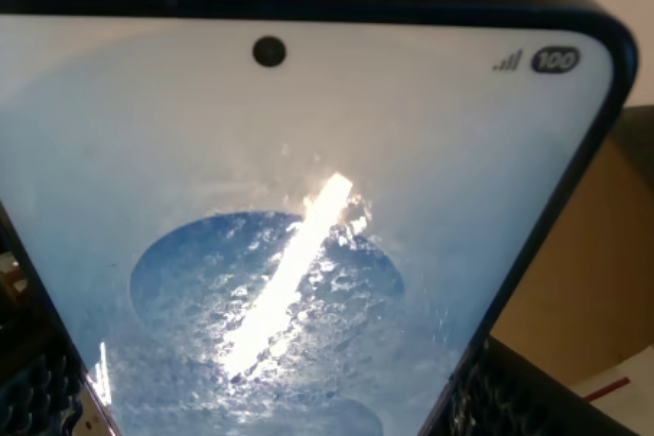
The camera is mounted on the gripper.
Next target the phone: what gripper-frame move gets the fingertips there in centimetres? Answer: 0.2 centimetres right, 4.8 centimetres up, 1.3 centimetres back
